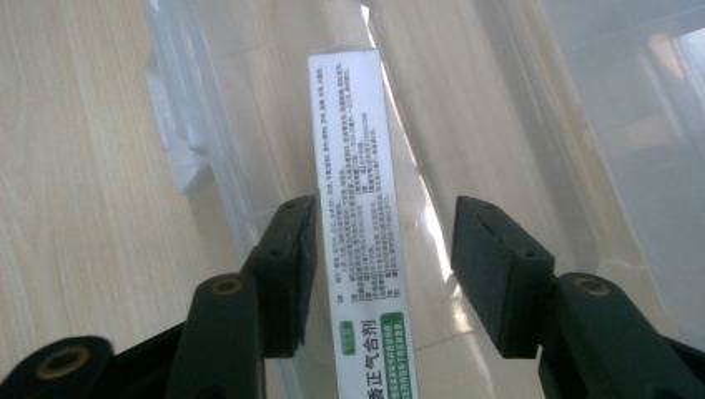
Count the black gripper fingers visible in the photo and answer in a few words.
Two
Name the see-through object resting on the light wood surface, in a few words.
A clear plastic container
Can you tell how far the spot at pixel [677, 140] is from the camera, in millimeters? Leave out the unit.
228
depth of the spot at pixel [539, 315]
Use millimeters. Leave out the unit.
73
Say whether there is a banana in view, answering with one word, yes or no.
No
